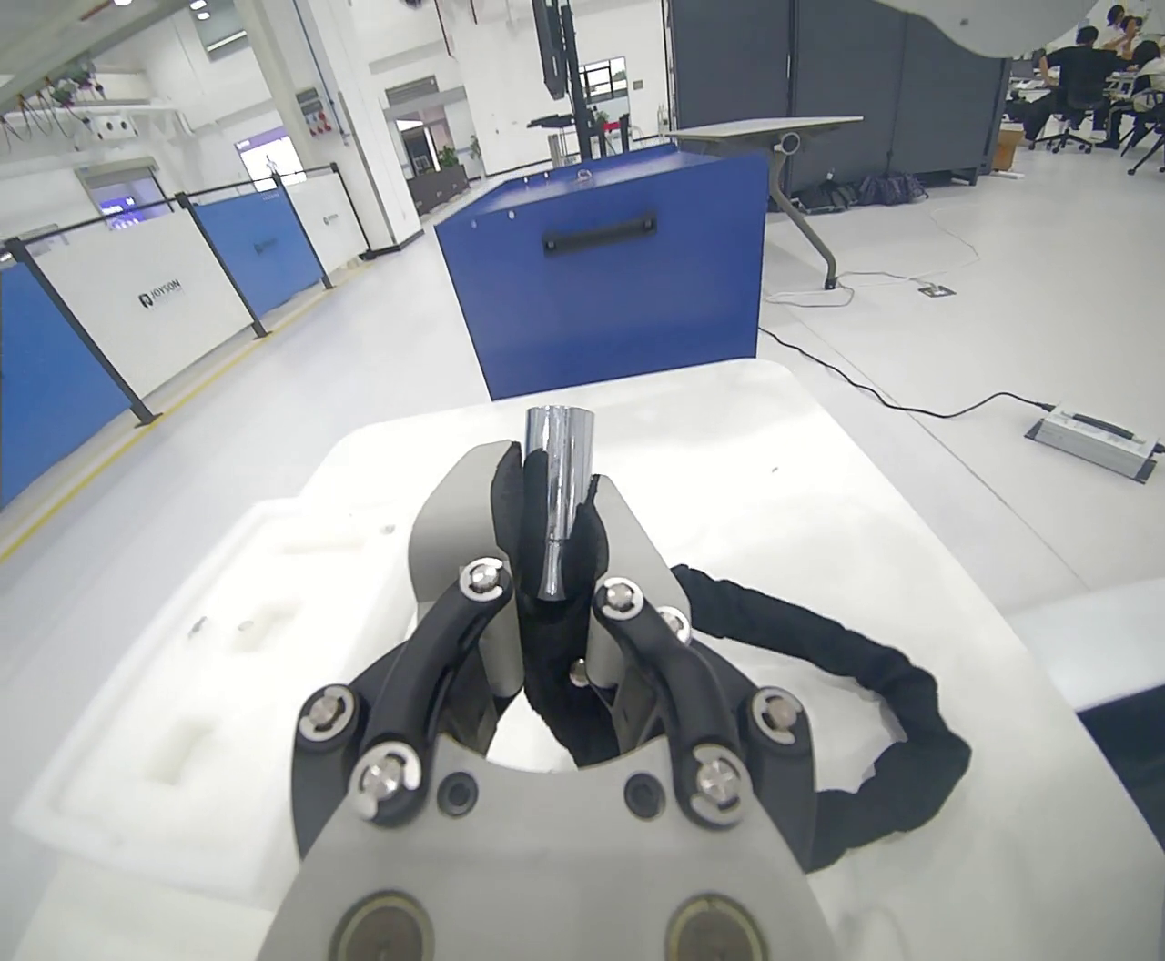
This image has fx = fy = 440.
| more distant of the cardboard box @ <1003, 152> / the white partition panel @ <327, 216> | The white partition panel |
